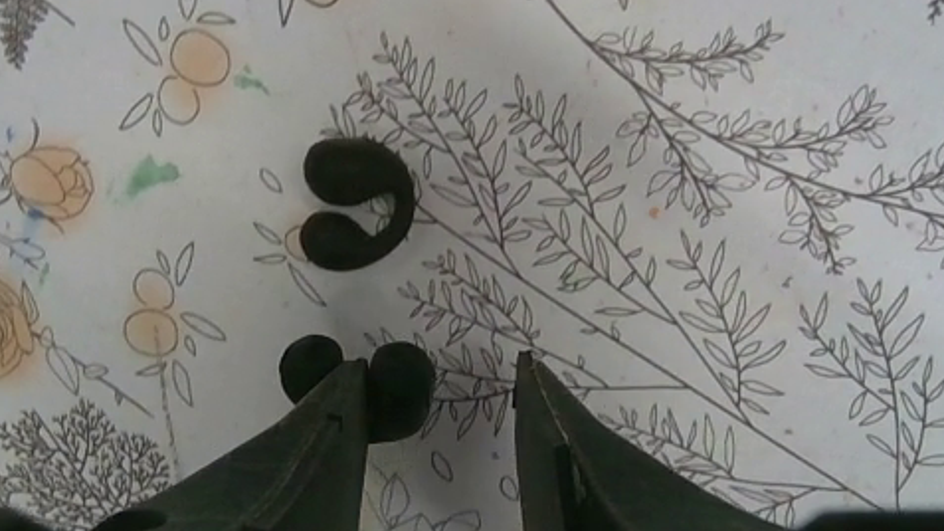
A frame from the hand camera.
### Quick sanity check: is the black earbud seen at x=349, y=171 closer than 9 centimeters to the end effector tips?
yes

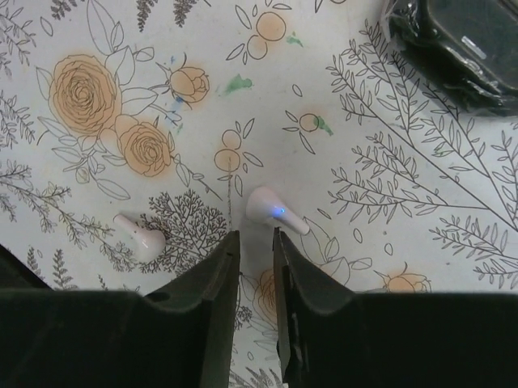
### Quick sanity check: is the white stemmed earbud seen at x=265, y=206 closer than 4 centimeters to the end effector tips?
yes

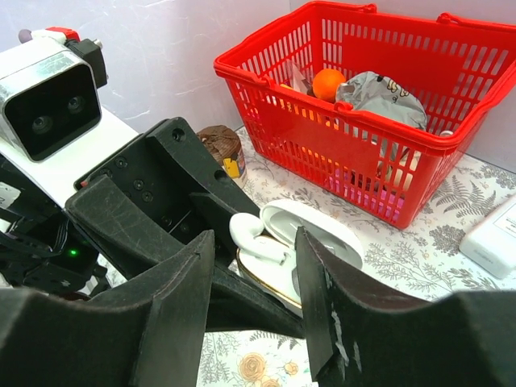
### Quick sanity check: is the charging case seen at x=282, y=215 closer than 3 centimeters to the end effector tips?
yes

